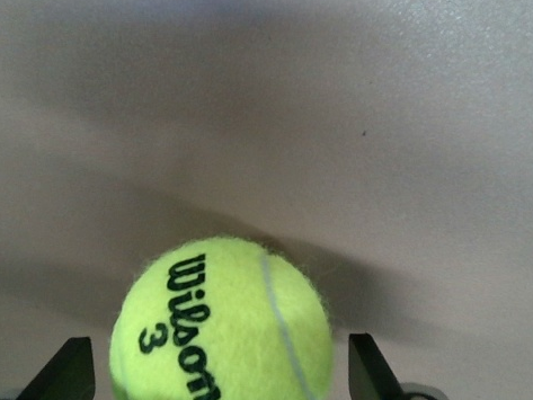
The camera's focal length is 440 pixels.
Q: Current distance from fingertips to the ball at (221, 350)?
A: About 2.4 in
